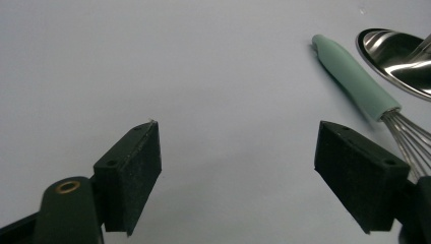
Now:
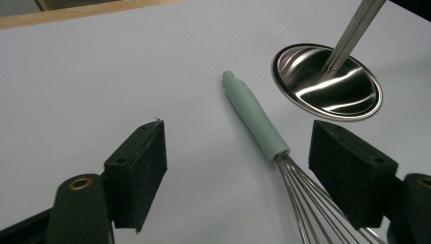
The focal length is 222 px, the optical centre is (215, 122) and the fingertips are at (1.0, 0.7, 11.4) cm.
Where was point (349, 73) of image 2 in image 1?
out of view
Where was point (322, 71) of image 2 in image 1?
[415, 52]
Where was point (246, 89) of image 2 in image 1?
[342, 49]
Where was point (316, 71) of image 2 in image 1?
[409, 50]
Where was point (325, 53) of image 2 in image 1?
[413, 36]
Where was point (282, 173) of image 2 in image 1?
[392, 132]
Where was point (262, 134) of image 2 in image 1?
[367, 91]
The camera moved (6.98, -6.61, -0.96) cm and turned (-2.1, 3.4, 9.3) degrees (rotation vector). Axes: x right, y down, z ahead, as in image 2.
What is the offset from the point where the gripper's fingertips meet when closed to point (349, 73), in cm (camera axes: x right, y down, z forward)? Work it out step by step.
Match in image 1: out of view, so can't triangulate
Depth ≈ 29.6 cm
Right of the camera = (x - centre x) · depth / focal length = (349 - 215) · 29.6 / 222 = 17.9 cm
Down from the camera = (y - centre y) · depth / focal length = (73 - 122) · 29.6 / 222 = -6.5 cm
Offset = (right, down, depth) - fingertips = (17.9, -6.5, 29.6) - (1.0, 0.7, 11.4) = (16.9, -7.2, 18.2) cm
Between the fingers? no
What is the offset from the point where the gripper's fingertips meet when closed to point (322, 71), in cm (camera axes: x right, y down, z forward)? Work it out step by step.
Match in image 1: (415, 52)
Lens distortion: small
With the camera's turn undone = (415, 52) rotated by (2.1, -3.4, -9.3) degrees = (381, 17)
Shift in x = 381 - 322 = 59 px
Pixels from centre = 381 - 215 = 166 px
Depth = (focal length · move right - pixels from centre · move ahead) / shift = (222 · 6.98 - 166 · (-0.96)) / 59 = (1549.56 - (-159.36)) / 59 = 1708.92 / 59 = 29.0 cm
Right of the camera = (x - centre x) · depth / focal length = (322 - 215) · 29.0 / 222 = 14.0 cm
Down from the camera = (y - centre y) · depth / focal length = (71 - 122) · 29.0 / 222 = -6.7 cm
Offset = (right, down, depth) - fingertips = (14.0, -6.7, 29.0) - (1.0, 0.7, 11.4) = (13.0, -7.4, 17.6) cm
Between the fingers? no
